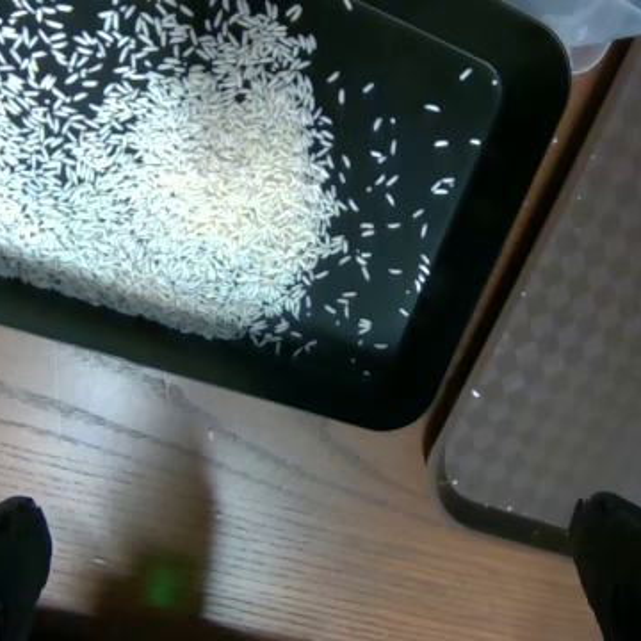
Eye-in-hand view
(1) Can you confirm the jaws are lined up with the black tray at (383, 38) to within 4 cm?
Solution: no
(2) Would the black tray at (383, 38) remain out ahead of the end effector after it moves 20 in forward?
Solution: no
